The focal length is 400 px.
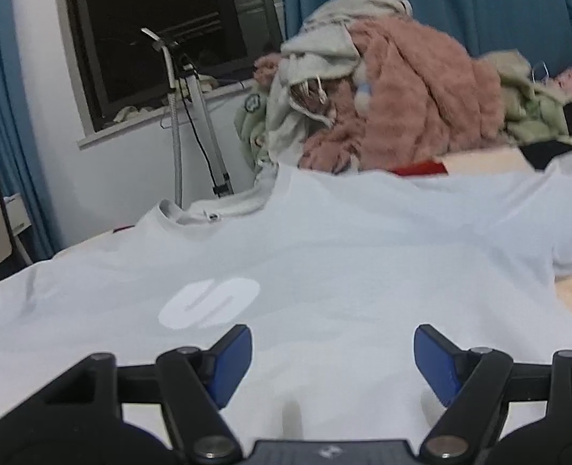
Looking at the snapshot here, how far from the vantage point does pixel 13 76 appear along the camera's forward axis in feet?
4.71

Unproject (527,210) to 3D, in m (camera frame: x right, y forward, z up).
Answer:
(0.250, 0.357, 0.024)

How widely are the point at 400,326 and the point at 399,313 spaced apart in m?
0.02

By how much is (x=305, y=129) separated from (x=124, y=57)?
3.486ft

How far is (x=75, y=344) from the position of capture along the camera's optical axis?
333 mm

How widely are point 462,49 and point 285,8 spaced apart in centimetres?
73.8

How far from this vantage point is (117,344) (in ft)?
1.05

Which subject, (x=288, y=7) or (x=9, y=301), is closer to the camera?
(x=9, y=301)

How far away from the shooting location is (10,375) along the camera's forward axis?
300mm

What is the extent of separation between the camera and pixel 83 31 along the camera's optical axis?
1.52 metres

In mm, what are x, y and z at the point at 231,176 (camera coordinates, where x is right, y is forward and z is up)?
(-210, 1504, 214)

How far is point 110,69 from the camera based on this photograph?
5.289 ft

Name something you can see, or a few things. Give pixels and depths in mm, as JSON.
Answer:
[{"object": "white T-shirt", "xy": [352, 270], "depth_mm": 332}, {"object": "metal stand", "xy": [207, 131], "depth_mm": 1315}]

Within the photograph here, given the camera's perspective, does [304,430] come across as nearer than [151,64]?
Yes

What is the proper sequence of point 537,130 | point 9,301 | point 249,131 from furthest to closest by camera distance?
1. point 249,131
2. point 537,130
3. point 9,301

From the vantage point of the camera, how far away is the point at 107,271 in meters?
0.45

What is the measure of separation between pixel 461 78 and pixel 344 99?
34.3 cm

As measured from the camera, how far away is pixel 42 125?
1580 millimetres
